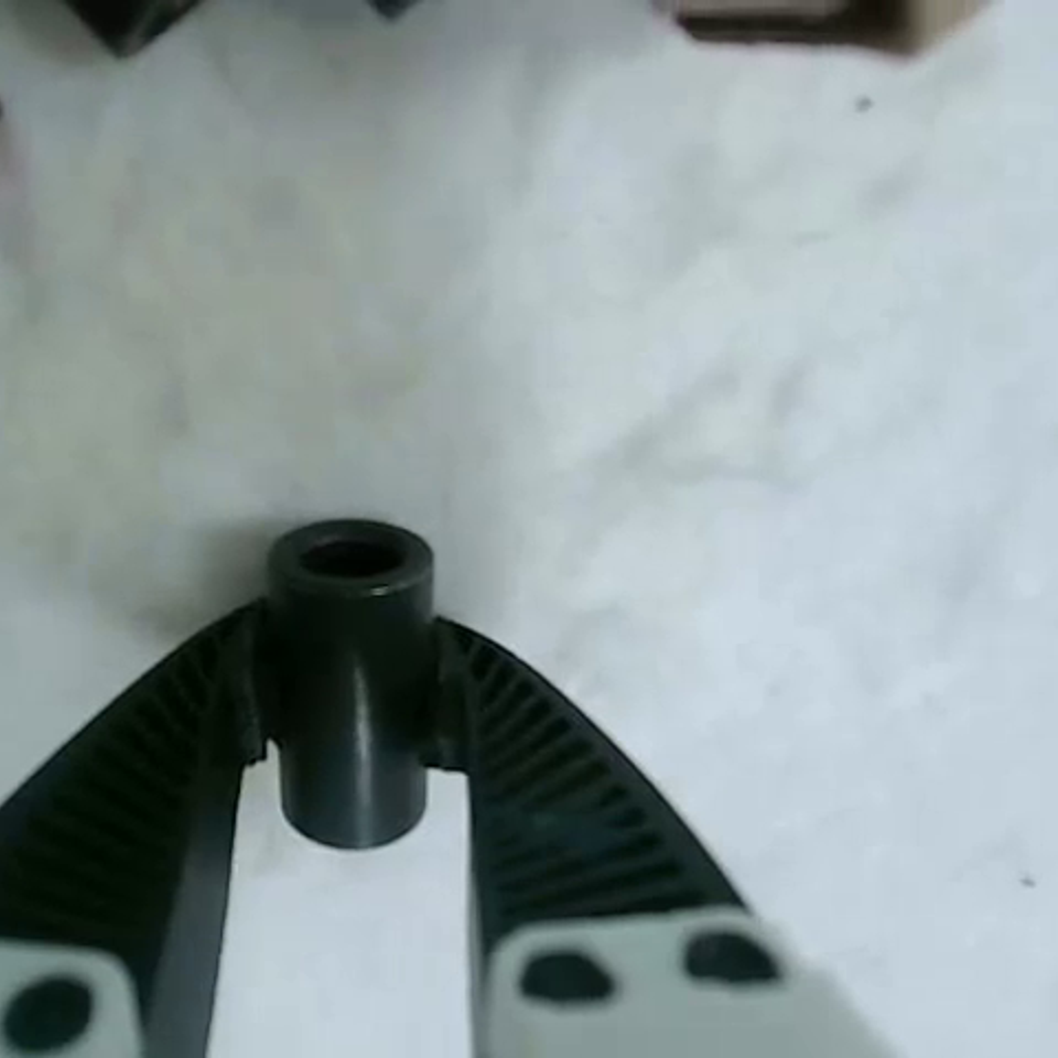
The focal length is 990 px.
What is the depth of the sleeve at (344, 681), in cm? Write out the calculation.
Real span: about 4.4 cm
Edge pixels: (344, 519), (344, 849)
Span in the image = 849 - 519 = 330 px
Depth = focal length * real span / span in the image = 990 * 4.4 / 330 = 13.2 cm
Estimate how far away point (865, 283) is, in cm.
11.7
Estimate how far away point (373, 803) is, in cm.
13.0
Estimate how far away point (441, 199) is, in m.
0.114
